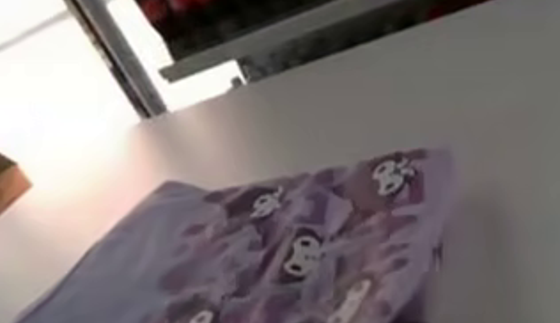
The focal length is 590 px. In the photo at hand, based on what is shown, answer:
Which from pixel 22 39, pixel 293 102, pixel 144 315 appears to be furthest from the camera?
pixel 22 39

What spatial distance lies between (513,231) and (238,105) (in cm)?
40.0

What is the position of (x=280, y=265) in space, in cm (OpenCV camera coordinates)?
(0.1, 5.2, 29.1)

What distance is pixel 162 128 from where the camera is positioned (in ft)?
2.263

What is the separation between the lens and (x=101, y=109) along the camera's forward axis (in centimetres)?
246.9

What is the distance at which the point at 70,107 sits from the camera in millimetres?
2539

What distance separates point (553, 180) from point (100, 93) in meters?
2.315

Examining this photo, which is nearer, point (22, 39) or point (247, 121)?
point (247, 121)

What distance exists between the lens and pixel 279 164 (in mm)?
455

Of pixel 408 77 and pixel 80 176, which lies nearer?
pixel 408 77

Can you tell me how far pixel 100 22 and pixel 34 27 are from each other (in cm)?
36.0

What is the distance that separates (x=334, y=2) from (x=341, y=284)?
92.4 centimetres

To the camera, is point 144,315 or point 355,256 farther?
point 144,315

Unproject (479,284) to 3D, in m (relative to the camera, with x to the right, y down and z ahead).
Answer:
(0.087, 0.054, 0.246)

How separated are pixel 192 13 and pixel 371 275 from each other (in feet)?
3.618

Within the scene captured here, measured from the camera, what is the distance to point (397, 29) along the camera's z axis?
1.272 metres

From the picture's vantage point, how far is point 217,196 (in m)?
0.385

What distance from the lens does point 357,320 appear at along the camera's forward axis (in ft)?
0.784

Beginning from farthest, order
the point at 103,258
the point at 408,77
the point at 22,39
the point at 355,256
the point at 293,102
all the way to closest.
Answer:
the point at 22,39 > the point at 293,102 > the point at 408,77 > the point at 103,258 > the point at 355,256

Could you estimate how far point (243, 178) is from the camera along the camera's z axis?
0.468 meters

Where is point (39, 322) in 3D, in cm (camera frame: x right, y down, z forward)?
(-13.8, 9.3, 34.8)

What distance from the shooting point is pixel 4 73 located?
2.571 meters

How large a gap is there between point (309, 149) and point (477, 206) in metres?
0.177
